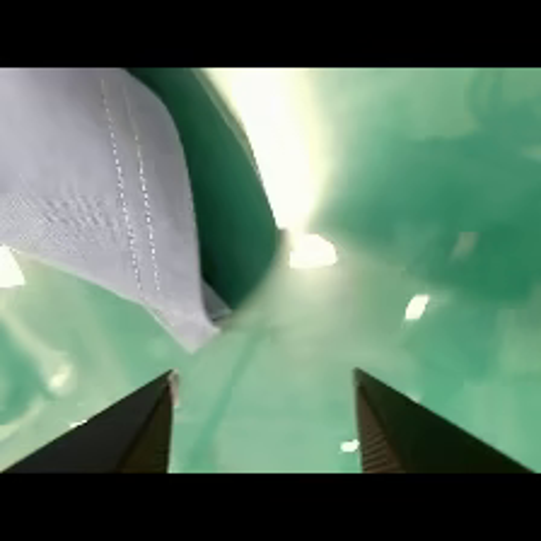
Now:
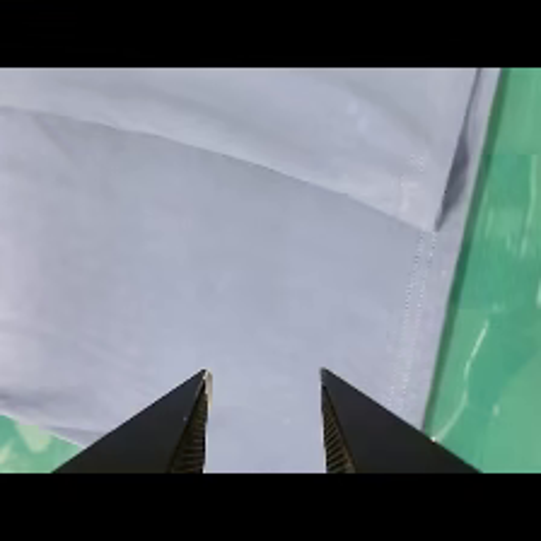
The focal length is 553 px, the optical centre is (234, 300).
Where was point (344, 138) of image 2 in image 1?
out of view
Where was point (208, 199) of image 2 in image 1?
out of view
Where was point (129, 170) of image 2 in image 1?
out of view
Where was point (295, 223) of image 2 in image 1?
out of view
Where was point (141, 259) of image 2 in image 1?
out of view
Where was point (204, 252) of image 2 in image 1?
out of view
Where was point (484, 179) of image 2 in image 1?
out of view
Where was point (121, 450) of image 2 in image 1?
on the gripper
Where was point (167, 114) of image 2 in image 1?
out of view
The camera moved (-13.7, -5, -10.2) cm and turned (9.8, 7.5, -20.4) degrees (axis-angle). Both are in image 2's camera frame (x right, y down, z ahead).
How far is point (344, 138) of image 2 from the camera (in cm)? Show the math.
Same point in image 1: out of view, so can't triangulate
Depth: about 29.7 cm
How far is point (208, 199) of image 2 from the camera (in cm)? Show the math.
Same point in image 1: out of view, so can't triangulate
Depth: about 33.1 cm
